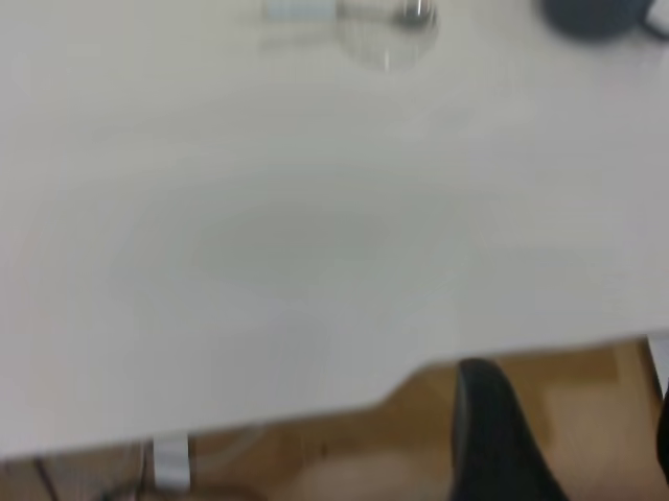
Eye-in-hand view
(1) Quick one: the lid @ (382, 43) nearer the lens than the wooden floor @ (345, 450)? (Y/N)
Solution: Y
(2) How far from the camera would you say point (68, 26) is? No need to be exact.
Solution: 0.53 meters
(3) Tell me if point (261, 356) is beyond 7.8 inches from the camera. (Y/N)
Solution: Y
